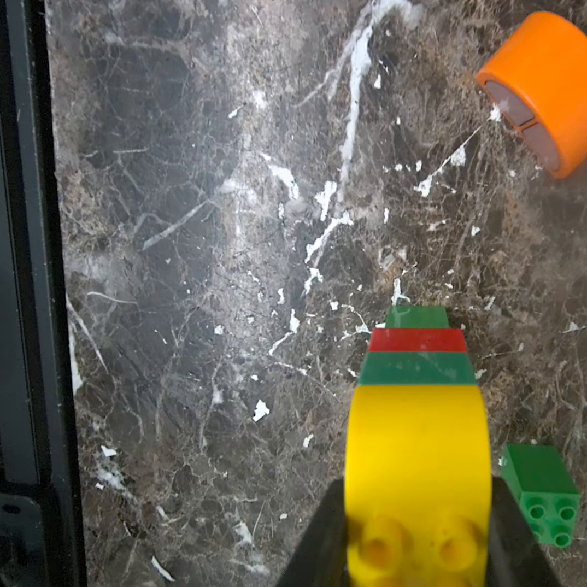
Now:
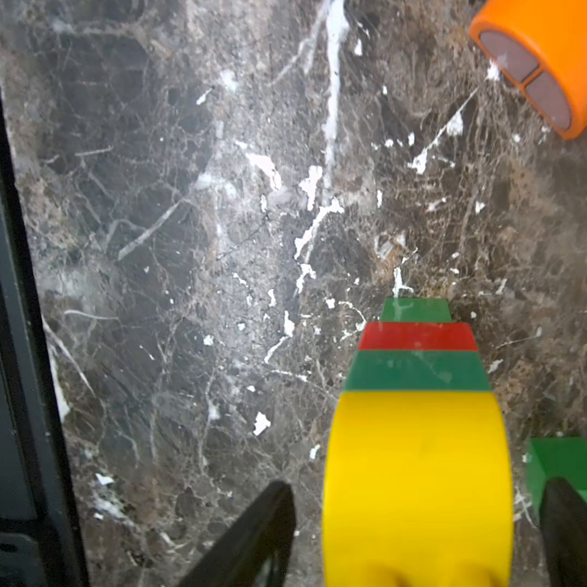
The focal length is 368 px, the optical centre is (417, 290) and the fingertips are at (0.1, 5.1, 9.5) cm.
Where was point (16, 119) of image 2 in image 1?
[62, 115]
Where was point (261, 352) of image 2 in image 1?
[266, 345]
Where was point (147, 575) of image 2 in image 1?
[140, 545]
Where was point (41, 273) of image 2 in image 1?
[70, 255]
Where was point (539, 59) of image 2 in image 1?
[533, 112]
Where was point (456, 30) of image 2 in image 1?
[465, 74]
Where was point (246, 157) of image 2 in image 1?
[269, 168]
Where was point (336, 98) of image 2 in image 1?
[355, 123]
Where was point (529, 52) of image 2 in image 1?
[525, 104]
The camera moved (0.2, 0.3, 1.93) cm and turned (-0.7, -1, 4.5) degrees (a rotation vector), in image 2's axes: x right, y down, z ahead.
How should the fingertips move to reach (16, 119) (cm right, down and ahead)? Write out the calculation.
Same point in image 1: (62, 115)
Lens distortion: small
With the camera's turn undone = (62, 115) rotated by (0.7, 1, -4.5) degrees = (60, 140)
Disparity in x = 60 - 16 = 44 px
Pixels from centre = 60 - 417 = -357 px
Depth = (focal length * move right - pixels from centre * move ahead) / disparity = (368 * 0.2 - (-357) * 1.93) / 44 = (73.6 - (-689.01)) / 44 = 762.61 / 44 = 17.3 cm
Right of the camera ≈ -18.9 cm
Down from the camera ≈ -7.5 cm
From the fingertips = (right, down, depth) - fingertips = (-18.9, -7.5, 17.3) - (0.1, 5.1, 9.5) = (-19.0, -12.6, 7.8) cm
If I closed now, would that point be between the fingertips? no
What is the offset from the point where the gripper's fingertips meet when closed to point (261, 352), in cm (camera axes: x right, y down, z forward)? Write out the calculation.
Same point in image 1: (266, 345)
Lens distortion: small
With the camera's turn undone = (266, 345) rotated by (0.7, 1, -4.5) degrees = (278, 351)
Disparity in x = 278 - 261 = 17 px
Pixels from centre = 278 - 417 = -139 px
Depth = (focal length * move right - pixels from centre * move ahead) / disparity = (368 * 0.2 - (-139) * 1.93) / 17 = (73.6 - (-268.27)) / 17 = 341.87 / 17 = 20.1 cm
Right of the camera ≈ -8.5 cm
Down from the camera ≈ 3.2 cm
From the fingertips = (right, down, depth) - fingertips = (-8.5, 3.2, 20.1) - (0.1, 5.1, 9.5) = (-8.6, -1.9, 10.6) cm
If I closed now, would that point be between the fingertips? no
